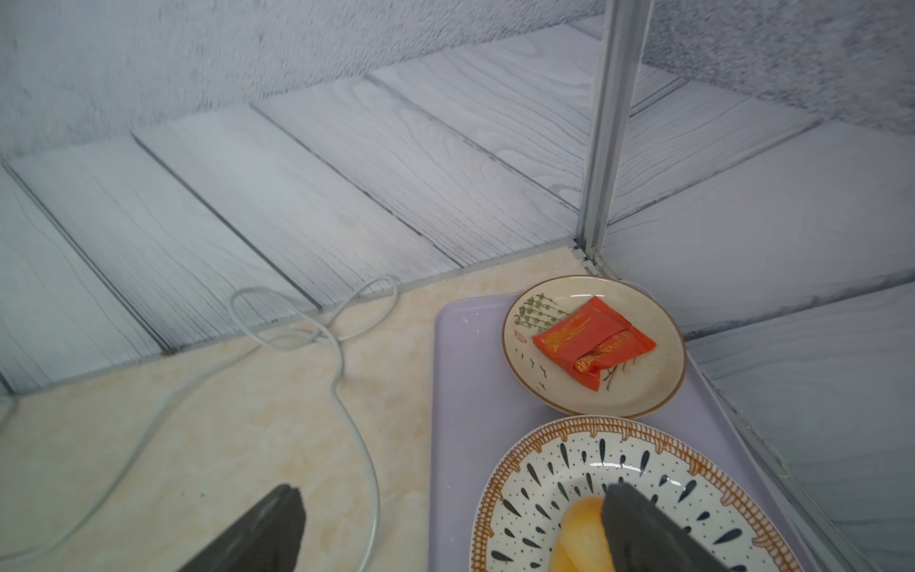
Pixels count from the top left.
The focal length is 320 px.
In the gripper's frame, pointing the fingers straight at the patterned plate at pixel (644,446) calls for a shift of 15.1 cm to the right and 12.3 cm down.
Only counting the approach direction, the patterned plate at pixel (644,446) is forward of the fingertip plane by 11.8 cm.
